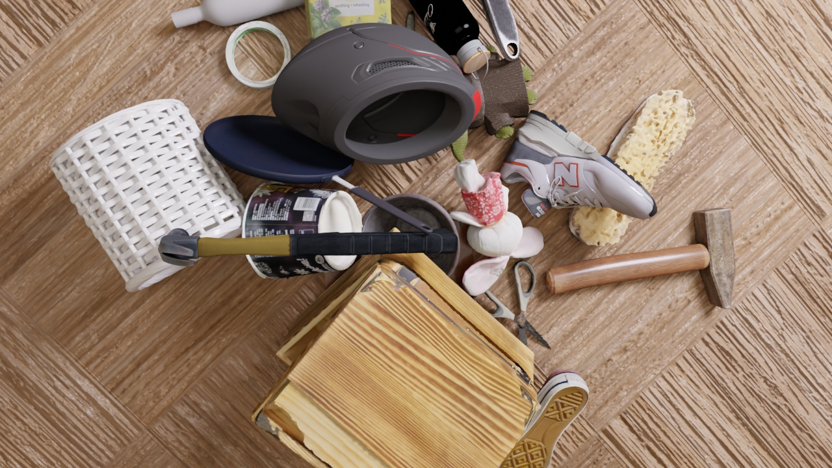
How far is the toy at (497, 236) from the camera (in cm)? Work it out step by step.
Edge pixels: (462, 161), (530, 257)
Physical size parallel to the image plane ≈ 17.2 cm
Size in the image = √((530 − 462)² + (257 − 161)²) = 118 px
Focal length ≈ 600 px
Depth = focal length × physical size ÷ size in the image = 600 × 17.2 ÷ 118 = 87.5 cm
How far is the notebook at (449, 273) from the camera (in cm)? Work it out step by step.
Edge pixels: (326, 276), (466, 267)
Physical size parallel to the image plane ≈ 21.5 cm
Size in the image = √((466 − 326)² + (276 − 267)²) = 140 px
Depth = focal length × physical size ÷ size in the image = 600 × 21.5 ÷ 140 = 92.1 cm
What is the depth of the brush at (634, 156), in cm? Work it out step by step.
Edge pixels: (681, 90), (583, 242)
Physical size parallel to the image plane ≈ 27.6 cm
Size in the image = √((681 − 583)² + (242 − 90)²) = 181 px
Depth = focal length × physical size ÷ size in the image = 600 × 27.6 ÷ 181 = 91.5 cm
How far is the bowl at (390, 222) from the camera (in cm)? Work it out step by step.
Edge pixels: (370, 206), (461, 254)
Physical size parallel to the image plane ≈ 14.7 cm
Size in the image = √((461 − 370)² + (254 − 206)²) = 103 px
Depth = focal length × physical size ÷ size in the image = 600 × 14.7 ÷ 103 = 85.6 cm
